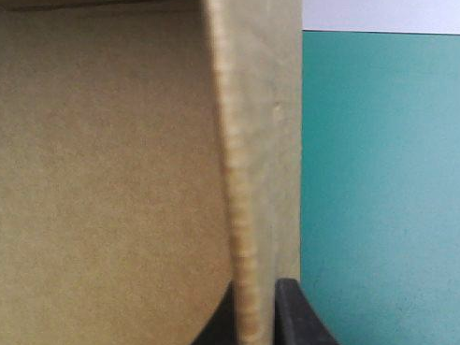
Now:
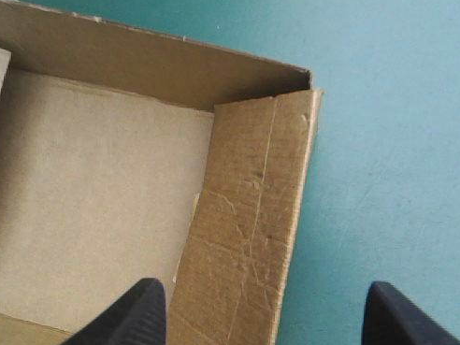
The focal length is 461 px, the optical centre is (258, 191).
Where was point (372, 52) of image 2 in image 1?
[404, 219]
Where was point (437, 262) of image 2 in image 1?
out of view
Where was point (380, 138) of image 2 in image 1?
[408, 283]
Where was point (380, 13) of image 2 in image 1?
[410, 192]
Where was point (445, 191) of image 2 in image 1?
out of view
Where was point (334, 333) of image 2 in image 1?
out of view
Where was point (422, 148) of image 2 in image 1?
[443, 292]
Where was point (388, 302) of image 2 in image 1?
on the gripper
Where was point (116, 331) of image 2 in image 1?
on the gripper
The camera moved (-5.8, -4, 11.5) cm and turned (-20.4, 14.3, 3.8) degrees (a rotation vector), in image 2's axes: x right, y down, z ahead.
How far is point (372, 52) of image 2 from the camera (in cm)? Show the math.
In image 1: (404, 219)
Lens distortion: small
Corrected for the turn = (404, 219) rotated by (20.4, -14.3, -3.8) degrees = (283, 46)
Disparity in x = 283 − 372 = -89 px
Pixels from centre = 283 − 258 = 25 px
Depth = (focal length × move right − pixels from centre × move ahead) / disparity = (461 × (-5.8) − 25 × 11.5) / (-89) = (-2673.8 − 287.5) / (-89) = -2961.3 / (-89) = 33.3 cm
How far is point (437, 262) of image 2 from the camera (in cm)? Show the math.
In image 1: out of view, so can't triangulate
Estimated depth ≈ 30.7 cm
